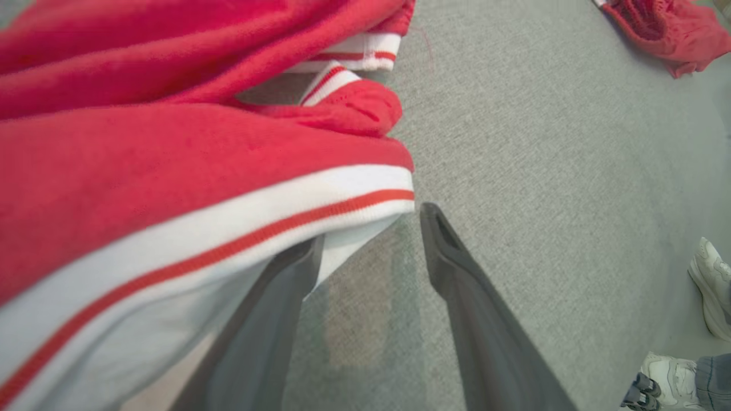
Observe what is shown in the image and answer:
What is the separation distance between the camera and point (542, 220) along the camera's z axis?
0.144 meters

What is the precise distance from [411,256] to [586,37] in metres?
0.241

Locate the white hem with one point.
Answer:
(256, 224)

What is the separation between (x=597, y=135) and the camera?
18.3 cm

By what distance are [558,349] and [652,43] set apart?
271mm

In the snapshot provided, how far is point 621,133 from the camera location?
195mm

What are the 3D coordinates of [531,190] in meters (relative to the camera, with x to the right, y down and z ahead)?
(0.085, -0.004, 0.146)

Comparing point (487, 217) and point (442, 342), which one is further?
point (487, 217)

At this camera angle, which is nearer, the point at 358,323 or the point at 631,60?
the point at 358,323

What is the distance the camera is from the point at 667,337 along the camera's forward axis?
0.170 m

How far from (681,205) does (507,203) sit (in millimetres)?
188

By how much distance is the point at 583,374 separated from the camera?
0.133 metres

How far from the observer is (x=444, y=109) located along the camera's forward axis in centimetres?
14.0

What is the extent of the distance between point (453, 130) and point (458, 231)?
5.0 centimetres

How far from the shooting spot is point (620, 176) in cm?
18.1

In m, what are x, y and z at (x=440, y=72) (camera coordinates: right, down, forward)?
(0.038, -0.065, 0.146)

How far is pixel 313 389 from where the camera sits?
0.086m
